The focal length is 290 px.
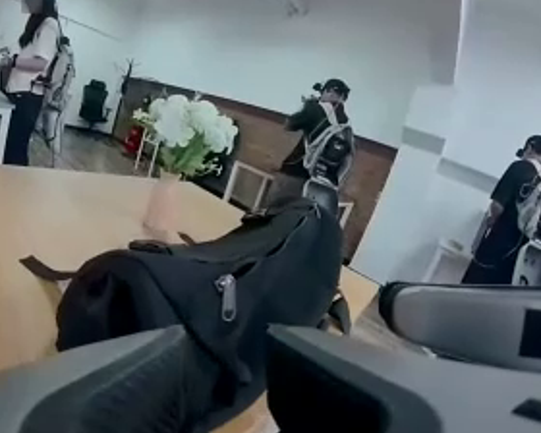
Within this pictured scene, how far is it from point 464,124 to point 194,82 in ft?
11.897

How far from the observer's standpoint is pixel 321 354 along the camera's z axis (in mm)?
81

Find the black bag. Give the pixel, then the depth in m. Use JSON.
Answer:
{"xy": [186, 277], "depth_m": 0.181}

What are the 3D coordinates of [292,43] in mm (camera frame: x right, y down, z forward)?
(334, -2182, 3345)

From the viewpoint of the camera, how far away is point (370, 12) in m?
2.880

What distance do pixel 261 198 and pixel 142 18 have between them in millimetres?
4432

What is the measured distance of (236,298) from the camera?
20.0 cm

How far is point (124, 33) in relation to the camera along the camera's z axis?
4645 millimetres

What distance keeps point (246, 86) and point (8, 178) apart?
362.3 centimetres

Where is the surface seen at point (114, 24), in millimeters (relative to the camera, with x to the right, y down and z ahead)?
(-2972, -3786, 4472)

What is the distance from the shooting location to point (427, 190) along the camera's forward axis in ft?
8.852

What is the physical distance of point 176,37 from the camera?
4195mm

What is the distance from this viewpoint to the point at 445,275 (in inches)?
102.08

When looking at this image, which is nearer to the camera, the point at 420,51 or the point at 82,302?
the point at 82,302

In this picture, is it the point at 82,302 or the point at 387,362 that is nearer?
the point at 387,362

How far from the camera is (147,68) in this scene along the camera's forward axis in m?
4.545

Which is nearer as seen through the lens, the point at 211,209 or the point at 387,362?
the point at 387,362

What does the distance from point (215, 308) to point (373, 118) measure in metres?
3.248
